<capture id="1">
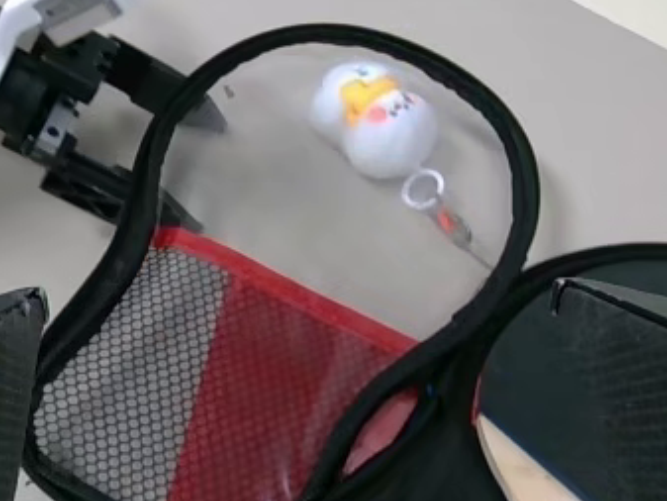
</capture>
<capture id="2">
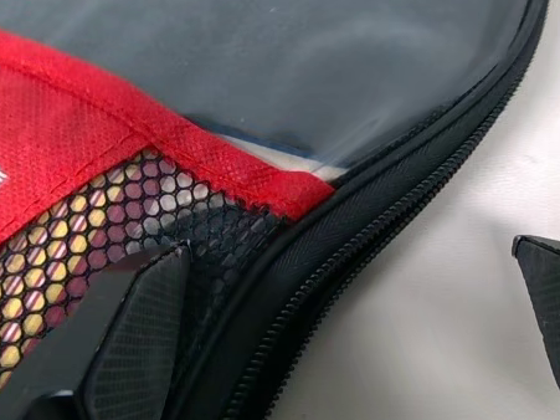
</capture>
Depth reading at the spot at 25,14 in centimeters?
14.1 centimetres.

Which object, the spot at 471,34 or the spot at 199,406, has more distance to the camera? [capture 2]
The spot at 471,34.

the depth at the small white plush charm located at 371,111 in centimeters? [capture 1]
40.6 centimetres.

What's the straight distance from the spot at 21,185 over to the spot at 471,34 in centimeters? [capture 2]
11.3 centimetres.

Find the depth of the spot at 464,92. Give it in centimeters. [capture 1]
42.8 centimetres.

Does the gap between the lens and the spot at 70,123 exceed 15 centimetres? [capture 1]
Yes.

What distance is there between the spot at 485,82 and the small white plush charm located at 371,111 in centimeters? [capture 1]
10.2 centimetres.

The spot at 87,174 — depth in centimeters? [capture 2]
11.3 centimetres.

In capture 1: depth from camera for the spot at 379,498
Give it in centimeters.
27.4 centimetres.

